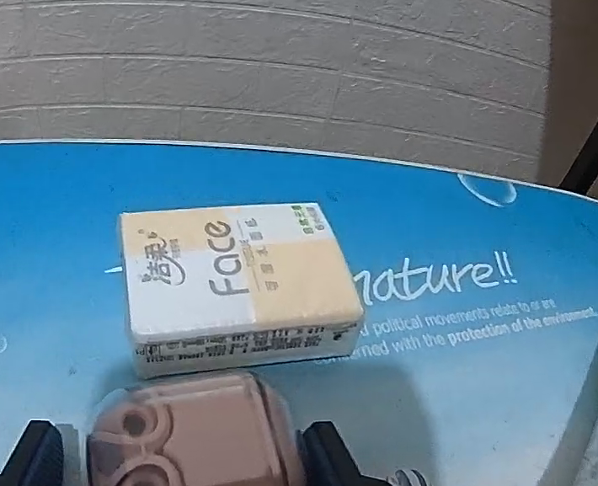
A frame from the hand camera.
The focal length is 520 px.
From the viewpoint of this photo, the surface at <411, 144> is 0.749 m away.
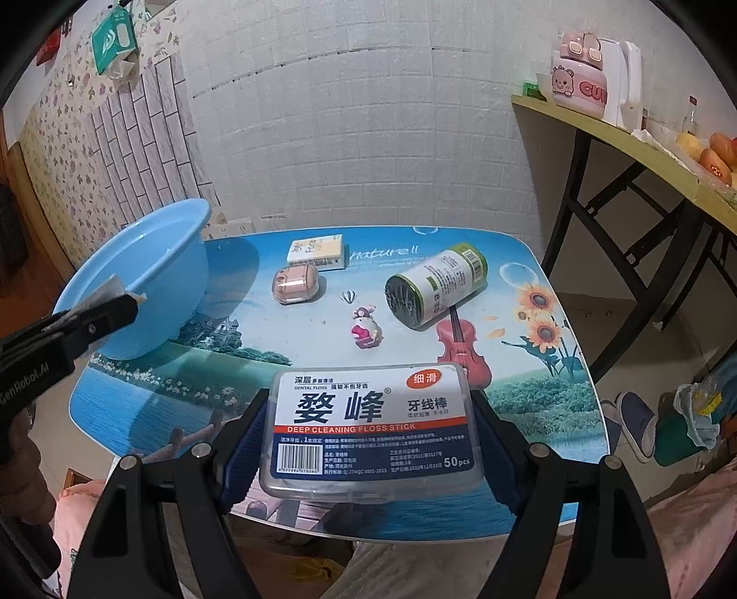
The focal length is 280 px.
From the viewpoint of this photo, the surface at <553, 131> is 0.510 m away.
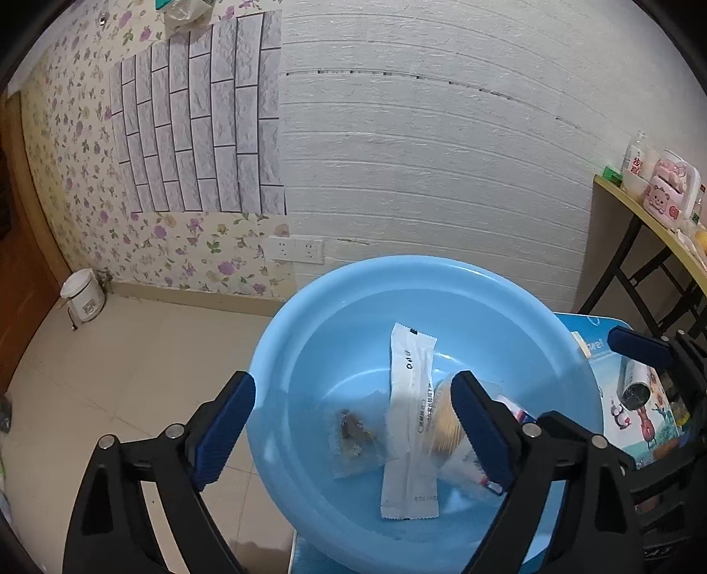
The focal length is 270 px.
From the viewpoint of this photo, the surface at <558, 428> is 0.080 m away.
